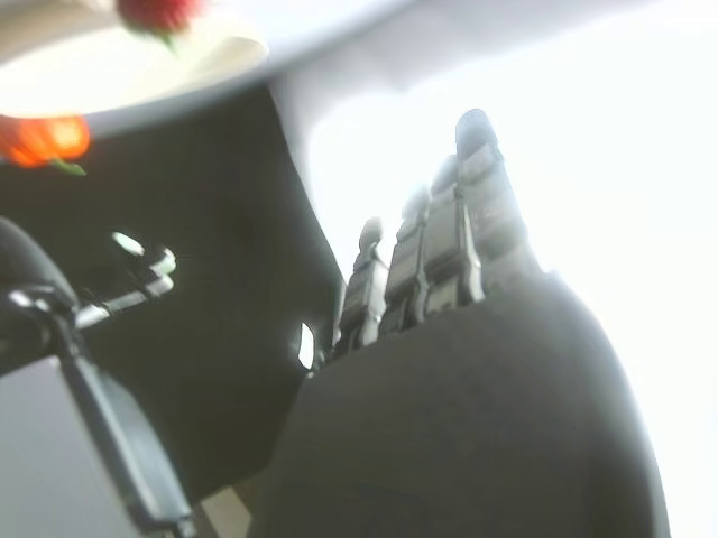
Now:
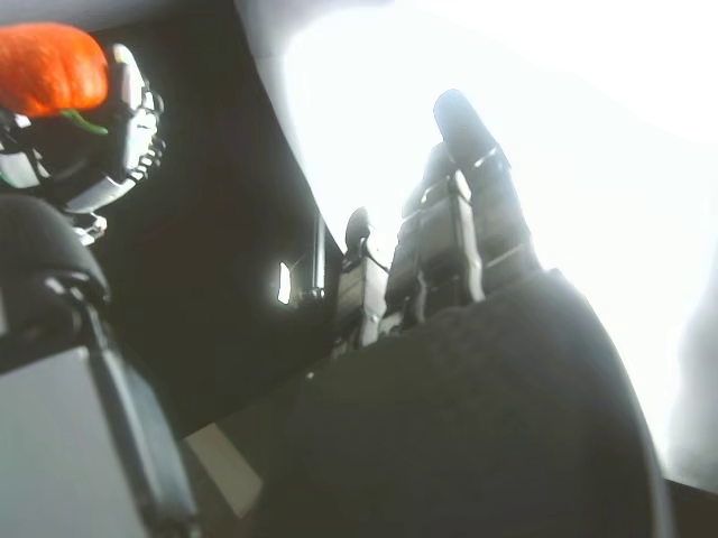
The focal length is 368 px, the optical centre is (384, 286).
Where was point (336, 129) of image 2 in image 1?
[356, 200]
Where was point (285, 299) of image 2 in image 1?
[307, 364]
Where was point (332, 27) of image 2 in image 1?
[353, 114]
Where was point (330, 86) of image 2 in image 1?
[351, 164]
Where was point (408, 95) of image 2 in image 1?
[422, 171]
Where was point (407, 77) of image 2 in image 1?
[421, 156]
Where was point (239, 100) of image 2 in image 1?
[270, 175]
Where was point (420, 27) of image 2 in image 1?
[431, 114]
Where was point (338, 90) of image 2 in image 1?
[358, 167]
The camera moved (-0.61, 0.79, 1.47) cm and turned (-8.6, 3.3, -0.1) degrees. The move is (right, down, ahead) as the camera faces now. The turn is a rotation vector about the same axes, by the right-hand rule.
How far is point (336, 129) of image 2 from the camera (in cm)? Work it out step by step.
Same point in image 1: (356, 200)
Lens distortion: small
Without the rotation = (356, 200) rotated by (8.6, -3.3, 0.1) degrees = (333, 138)
Parallax in y = 138 - 129 = 9 px, too small to triangulate
Depth by eye: about 56.2 cm
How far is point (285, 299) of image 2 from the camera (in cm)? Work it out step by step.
Same point in image 1: (307, 364)
Lens distortion: small
Without the rotation = (307, 364) rotated by (8.6, -3.3, 0.1) degrees = (286, 308)
Parallax in y = 308 - 299 = 9 px, too small to triangulate
Depth by eye: about 62.9 cm
